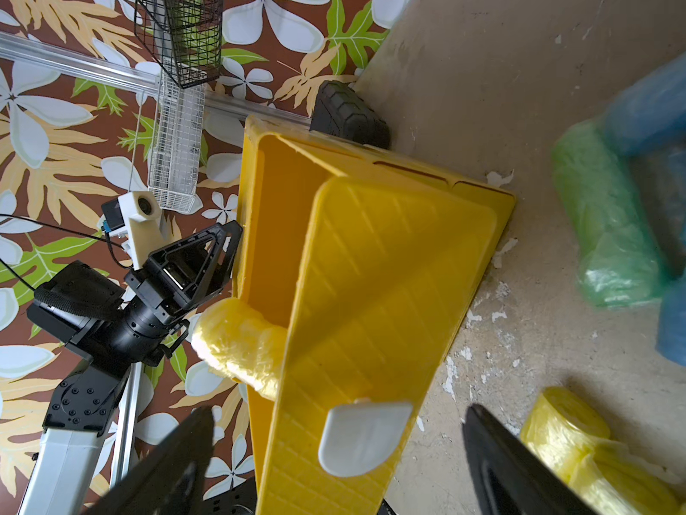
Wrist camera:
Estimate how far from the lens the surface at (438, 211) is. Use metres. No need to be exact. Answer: 0.09 m
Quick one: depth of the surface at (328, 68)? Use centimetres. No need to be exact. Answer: 65 cm
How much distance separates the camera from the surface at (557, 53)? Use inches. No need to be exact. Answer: 9 in
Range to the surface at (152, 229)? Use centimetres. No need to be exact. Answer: 33 cm
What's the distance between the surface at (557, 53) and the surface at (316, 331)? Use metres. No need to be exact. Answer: 0.29 m
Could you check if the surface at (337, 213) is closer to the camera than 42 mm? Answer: No
